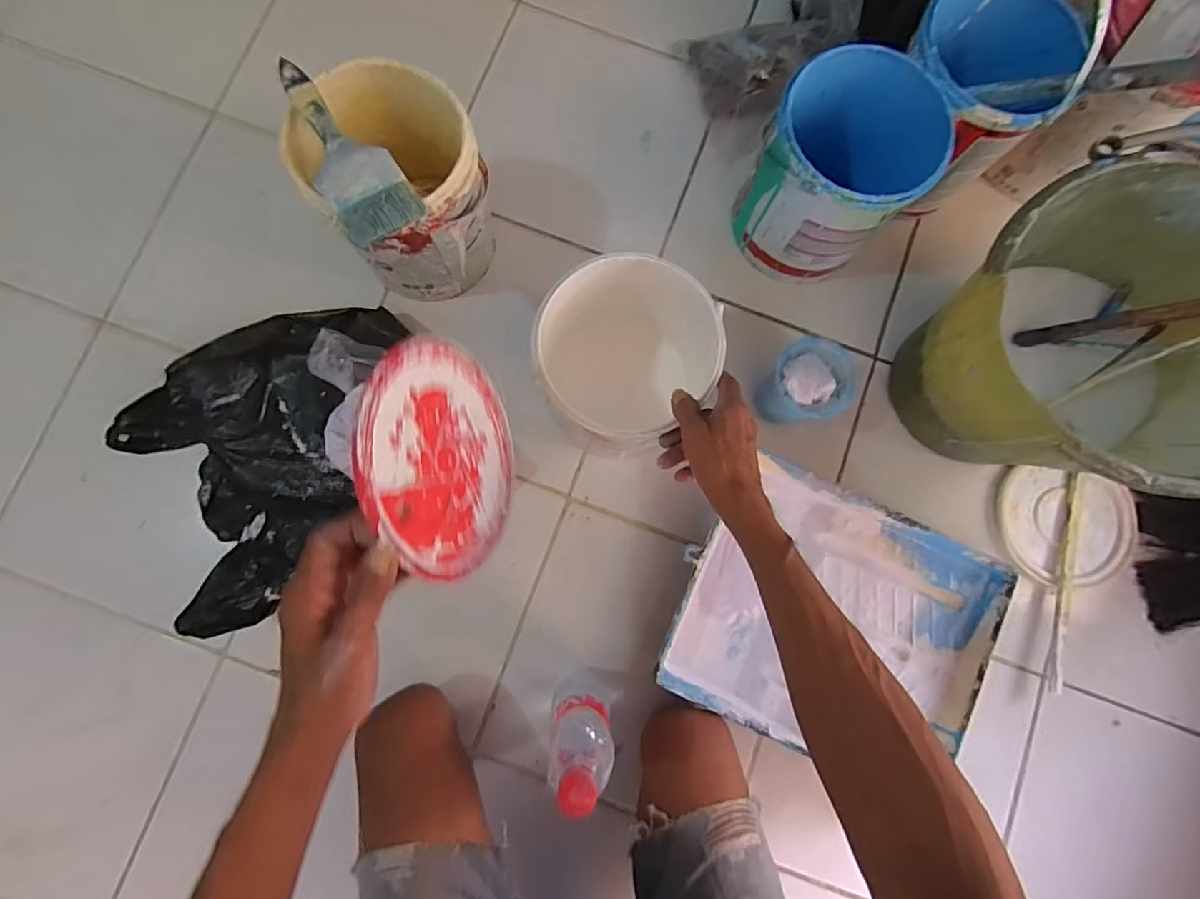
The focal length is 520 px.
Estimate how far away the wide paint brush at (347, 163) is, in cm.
48.8
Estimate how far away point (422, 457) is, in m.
0.391
